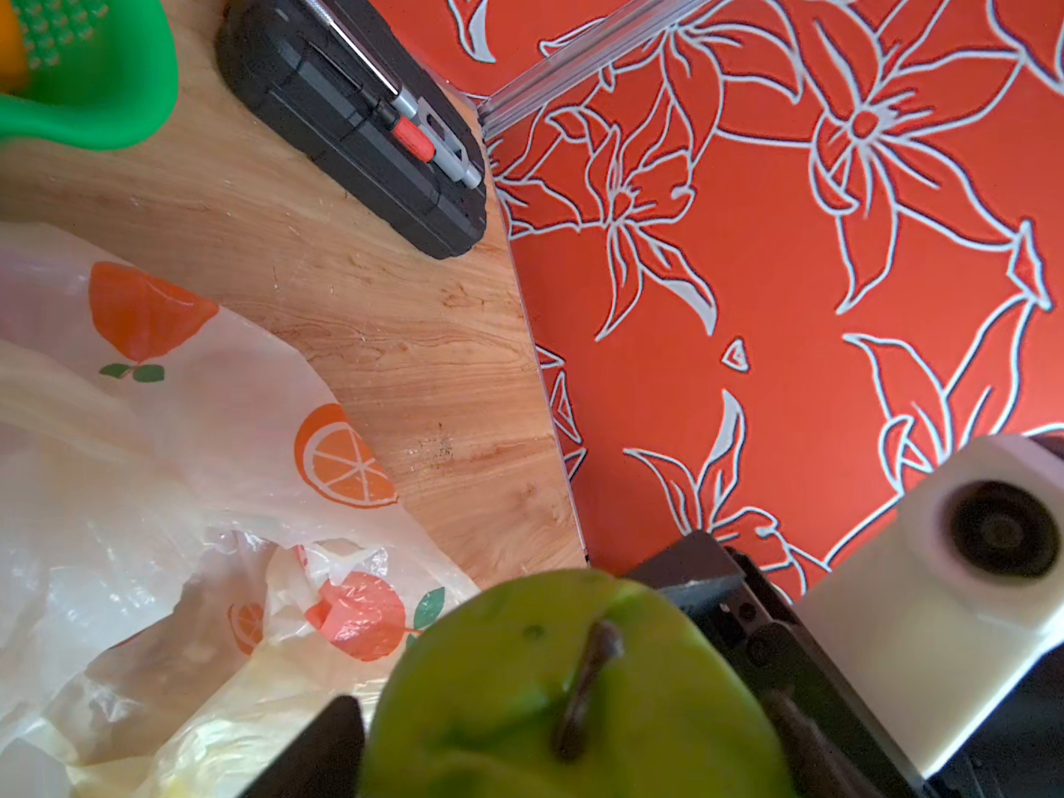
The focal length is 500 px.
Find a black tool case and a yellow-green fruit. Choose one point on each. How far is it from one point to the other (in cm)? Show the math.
Black tool case: pixel (281, 61), depth ≈ 35.1 cm
Yellow-green fruit: pixel (689, 756), depth ≈ 7.4 cm
Gap in the image plane ≈ 35.6 cm
Depth gap = 35.1 - 7.4 = 27.7 cm
Total distance = sqrt(gap in the image plane^2 + depth gap^2) = sqrt(35.6^2 + 27.7^2) = 45.1 cm
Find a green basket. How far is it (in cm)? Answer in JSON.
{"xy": [101, 95], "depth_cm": 22.6}
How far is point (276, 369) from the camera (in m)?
0.232
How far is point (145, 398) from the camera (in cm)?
20.3
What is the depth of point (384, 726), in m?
0.080
